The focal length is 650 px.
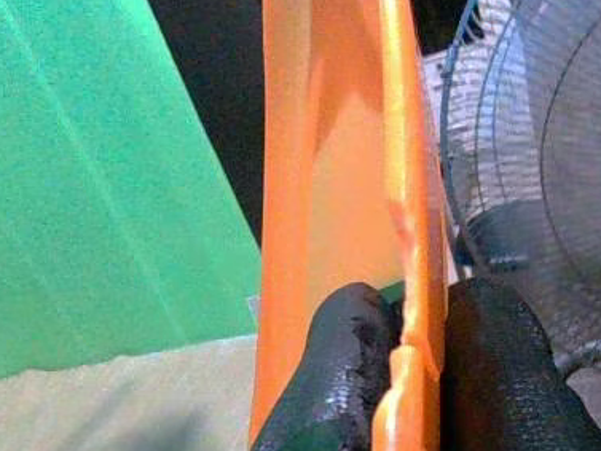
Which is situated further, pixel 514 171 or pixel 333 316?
pixel 514 171

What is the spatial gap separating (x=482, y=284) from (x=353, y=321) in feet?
0.064

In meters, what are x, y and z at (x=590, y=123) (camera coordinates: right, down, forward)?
(0.195, -0.069, 0.422)

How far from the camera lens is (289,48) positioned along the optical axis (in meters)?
0.182

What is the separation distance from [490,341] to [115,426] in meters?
0.382

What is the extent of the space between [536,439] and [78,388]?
1.507 ft

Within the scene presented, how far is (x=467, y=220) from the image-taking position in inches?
19.42

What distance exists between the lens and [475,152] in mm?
469

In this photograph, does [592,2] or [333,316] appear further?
[592,2]

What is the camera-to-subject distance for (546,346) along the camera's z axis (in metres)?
0.074

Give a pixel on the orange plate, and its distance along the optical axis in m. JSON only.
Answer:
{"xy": [333, 136], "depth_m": 0.169}

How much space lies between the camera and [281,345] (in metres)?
0.210

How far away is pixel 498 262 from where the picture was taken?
493 millimetres

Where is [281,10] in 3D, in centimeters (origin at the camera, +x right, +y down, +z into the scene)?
(-0.5, -5.8, 18.1)

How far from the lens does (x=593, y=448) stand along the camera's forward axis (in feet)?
0.195

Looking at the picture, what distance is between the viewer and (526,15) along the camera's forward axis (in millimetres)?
417

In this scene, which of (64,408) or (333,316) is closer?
(333,316)
